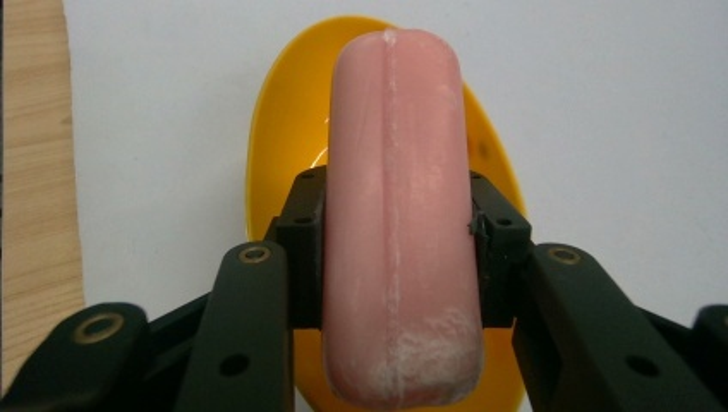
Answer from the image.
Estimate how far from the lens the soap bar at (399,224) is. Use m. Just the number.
0.063

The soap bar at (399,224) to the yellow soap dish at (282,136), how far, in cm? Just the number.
6.6

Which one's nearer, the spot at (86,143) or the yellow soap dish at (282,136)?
yellow soap dish at (282,136)

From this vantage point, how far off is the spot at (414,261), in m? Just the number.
0.062

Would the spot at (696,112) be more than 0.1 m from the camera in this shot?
yes

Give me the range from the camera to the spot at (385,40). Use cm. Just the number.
7.4

